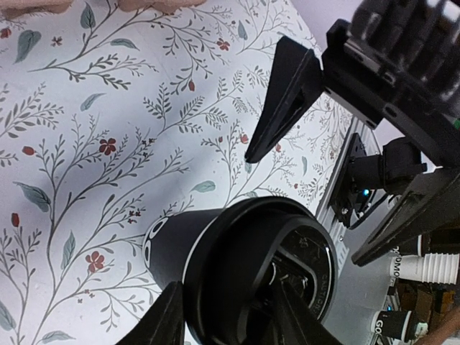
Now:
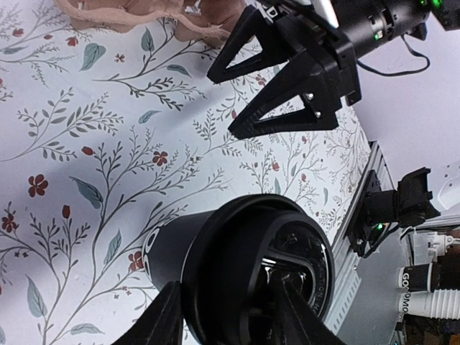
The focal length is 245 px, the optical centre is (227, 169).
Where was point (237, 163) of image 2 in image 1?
[198, 140]
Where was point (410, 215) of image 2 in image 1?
[399, 185]
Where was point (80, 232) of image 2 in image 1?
[33, 239]
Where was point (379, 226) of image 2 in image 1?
[365, 191]
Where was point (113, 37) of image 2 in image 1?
[49, 19]
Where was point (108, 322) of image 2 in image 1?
[76, 327]
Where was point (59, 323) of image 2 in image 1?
[30, 334]
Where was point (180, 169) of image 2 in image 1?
[132, 155]
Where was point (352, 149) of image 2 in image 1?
[332, 111]
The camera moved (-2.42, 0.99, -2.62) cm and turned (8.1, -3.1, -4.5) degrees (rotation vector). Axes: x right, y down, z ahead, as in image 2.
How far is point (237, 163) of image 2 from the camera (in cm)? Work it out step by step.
In image 1: (198, 140)
Lens distortion: small
Without the rotation = (198, 140) rotated by (-8.1, 3.1, 4.5) degrees = (213, 173)
Parallax in x = 213 − 237 = -24 px
Pixels from centre = 213 − 227 = -14 px
Depth = (focal length × move right − pixels from centre × move ahead) ÷ parallax = (245 × (-2.42) − (-14) × (-2.62)) ÷ (-24) = (-592.9 − 36.68) ÷ (-24) = -629.58 ÷ (-24) = 26.2 cm
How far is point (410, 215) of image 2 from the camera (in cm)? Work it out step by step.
In image 1: (399, 185)
Lens distortion: too large to triangulate
Depth ≈ 32.4 cm
